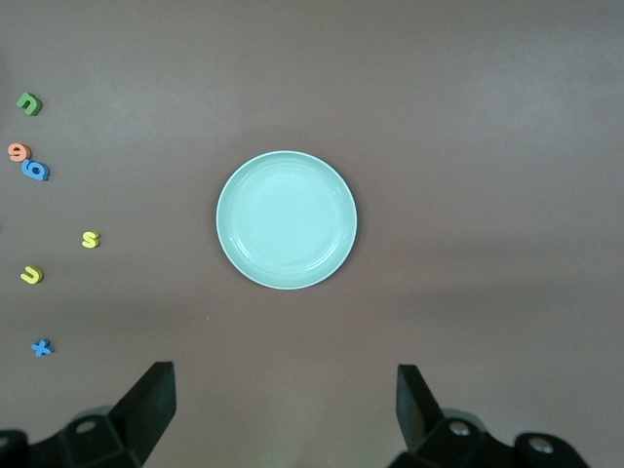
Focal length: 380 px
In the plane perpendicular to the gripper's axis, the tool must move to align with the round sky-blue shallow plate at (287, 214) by 1.0 inches left and 1.7 inches up.
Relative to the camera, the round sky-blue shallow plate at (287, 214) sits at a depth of 21.6 inches.
